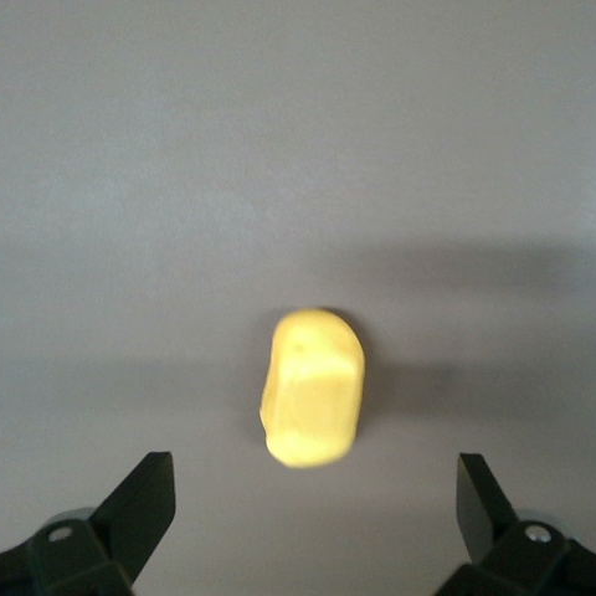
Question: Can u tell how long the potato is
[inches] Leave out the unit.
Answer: 3.5

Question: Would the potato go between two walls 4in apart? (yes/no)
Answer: yes

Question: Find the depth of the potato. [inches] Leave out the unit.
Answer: 10.2

